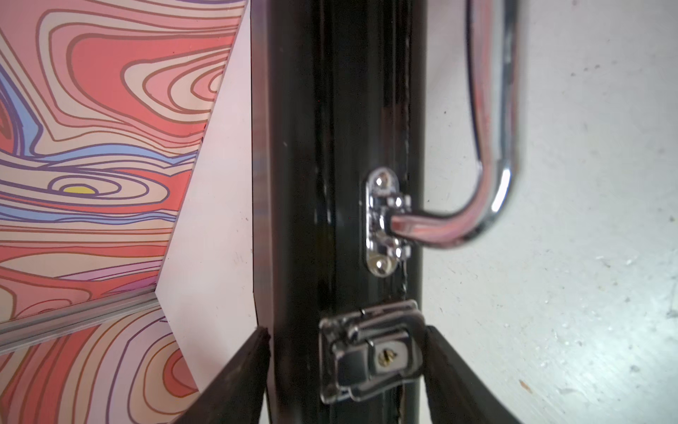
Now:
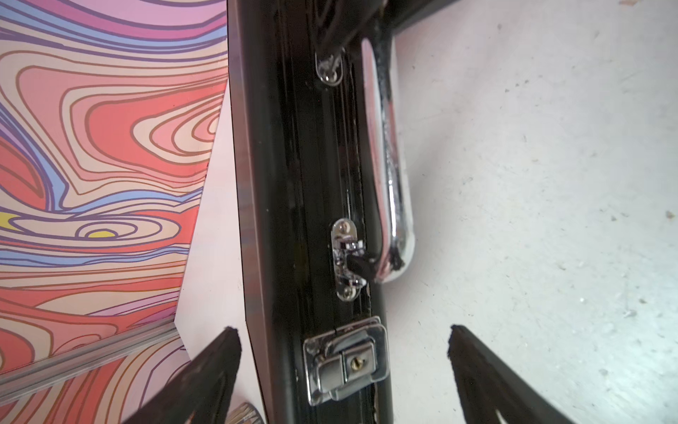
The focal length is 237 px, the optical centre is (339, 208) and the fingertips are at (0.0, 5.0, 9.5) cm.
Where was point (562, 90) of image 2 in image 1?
[637, 79]
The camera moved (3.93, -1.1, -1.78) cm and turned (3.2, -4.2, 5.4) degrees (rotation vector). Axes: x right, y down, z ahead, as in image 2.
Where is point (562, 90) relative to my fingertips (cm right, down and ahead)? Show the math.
Match in image 1: (637, 79)
Lens distortion: small
Without the rotation = (637, 79) rotated by (-3.2, 4.2, -5.4) degrees = (660, 54)
Shift in x = 660 − 562 = 98 px
Pixels from centre = 660 − 339 = 321 px
Depth = (focal length × move right − pixels from centre × move ahead) / shift = (237 × 3.93 − 321 × (-1.78)) / 98 = (931.41 − (-571.38)) / 98 = 1502.79 / 98 = 15.3 cm
Right of the camera ≈ 14.5 cm
Down from the camera ≈ -7.2 cm
Offset = (right, down, depth) − fingertips = (14.5, -7.2, 15.3) − (0.0, 5.0, 9.5) = (14.5, -12.2, 5.8) cm
Between the fingers? no
